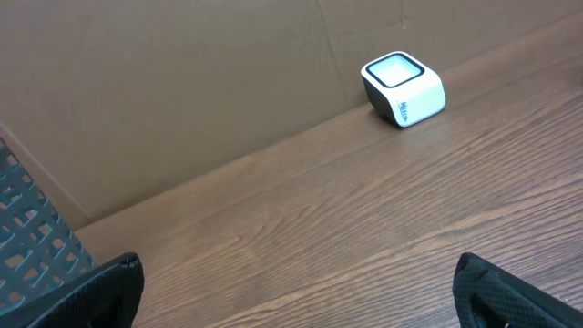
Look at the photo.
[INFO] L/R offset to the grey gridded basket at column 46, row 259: 25.3 centimeters left
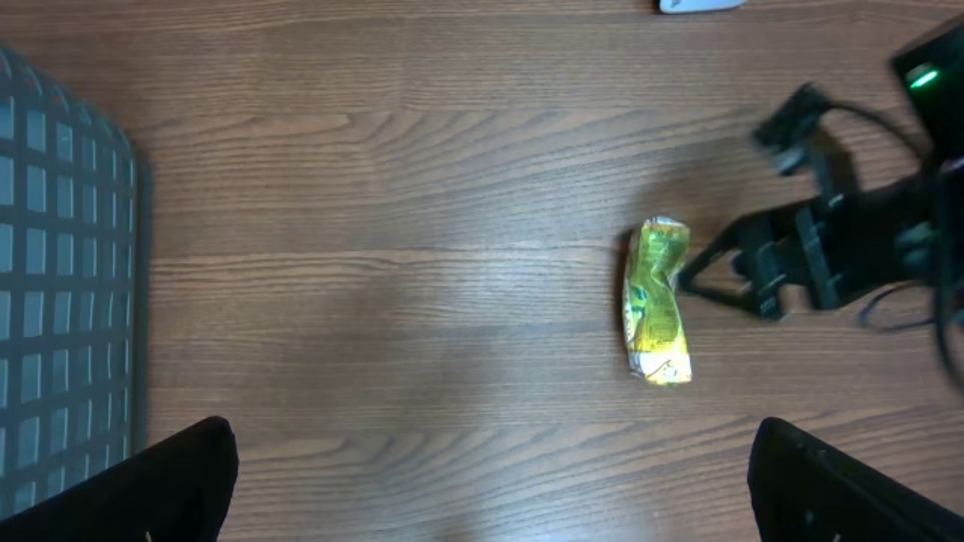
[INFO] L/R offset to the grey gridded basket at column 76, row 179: 27.6 centimeters left
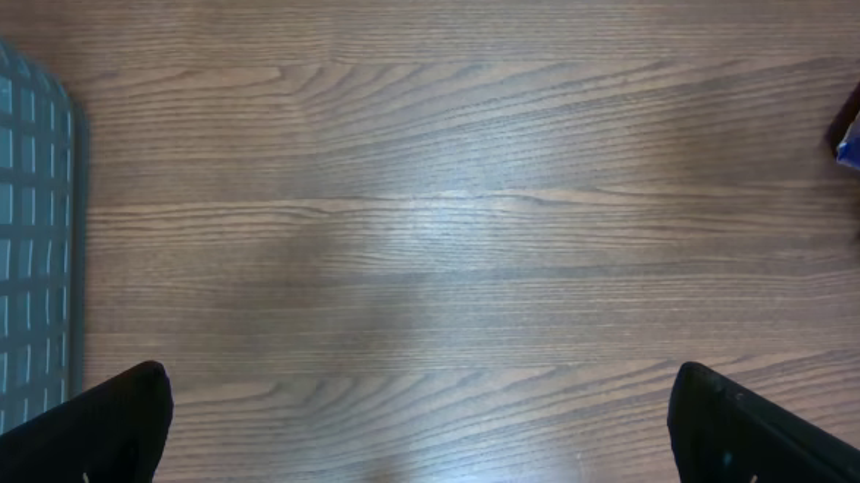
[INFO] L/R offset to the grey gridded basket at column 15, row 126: 27.6 centimeters left
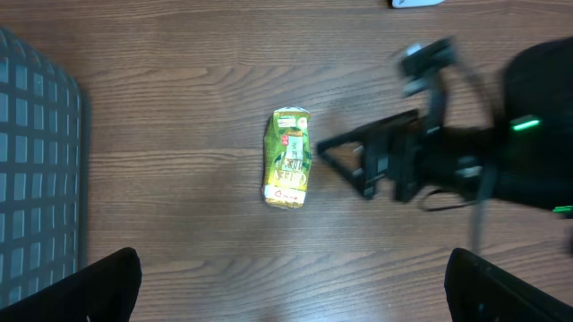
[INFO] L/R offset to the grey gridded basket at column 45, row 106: 27.6 centimeters left
